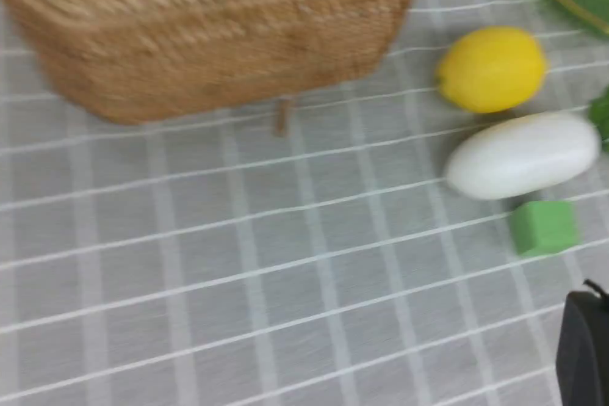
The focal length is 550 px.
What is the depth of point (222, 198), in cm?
39.7
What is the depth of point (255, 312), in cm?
37.6
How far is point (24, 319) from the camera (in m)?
0.344
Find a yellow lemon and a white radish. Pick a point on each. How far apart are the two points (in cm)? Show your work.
Yellow lemon: pixel (492, 66), depth: about 41.7 cm
White radish: pixel (536, 150), depth: about 40.7 cm
Gap in the image plane: about 7.1 cm
Depth gap = 41.7 - 40.7 = 1.0 cm
Total distance = sqrt(gap in the image plane^2 + depth gap^2) = sqrt(7.1^2 + 1.0^2) = 7.2 cm
